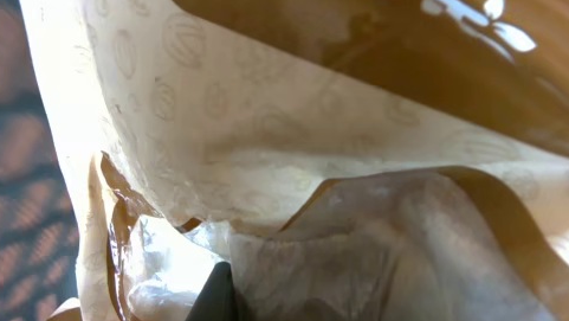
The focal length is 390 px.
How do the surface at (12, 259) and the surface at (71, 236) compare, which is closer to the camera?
The surface at (12, 259)
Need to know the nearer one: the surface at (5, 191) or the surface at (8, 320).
The surface at (5, 191)
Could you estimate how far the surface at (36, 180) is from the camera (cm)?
16.2cm
